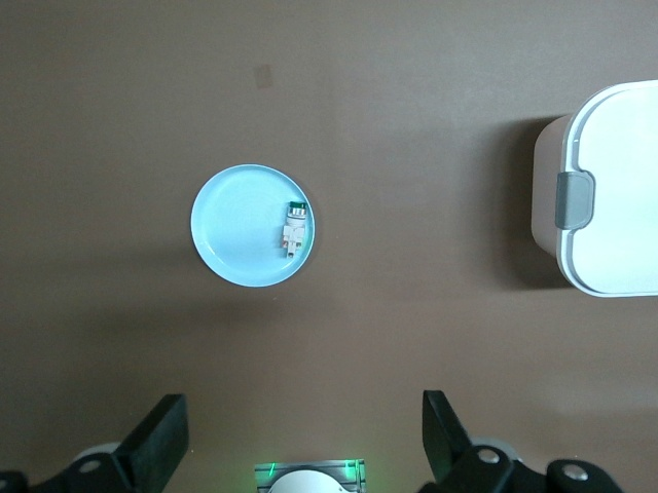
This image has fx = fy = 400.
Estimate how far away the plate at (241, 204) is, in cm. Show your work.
Real size ≈ 18.5 cm
Opposite edges: (191, 225), (314, 225)
Size in the image = 314 − 191 = 123 px
Distance = focal length × real size / size in the image = 400 × 18.5 / 123 = 60.2 cm
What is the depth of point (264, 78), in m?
0.559
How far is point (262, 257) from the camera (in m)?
0.616
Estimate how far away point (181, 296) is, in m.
0.638
